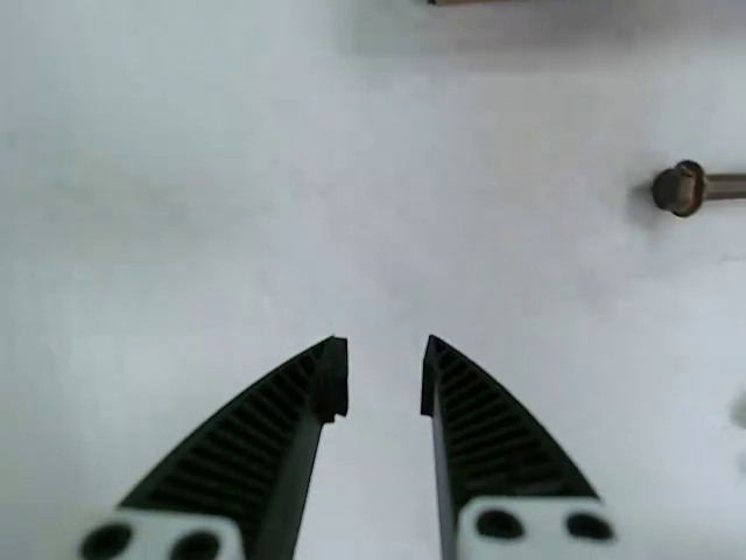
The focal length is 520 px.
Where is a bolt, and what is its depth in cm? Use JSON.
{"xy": [701, 187], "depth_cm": 19.8}
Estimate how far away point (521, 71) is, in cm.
19.9
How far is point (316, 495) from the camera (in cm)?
22.2
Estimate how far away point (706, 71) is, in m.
0.197
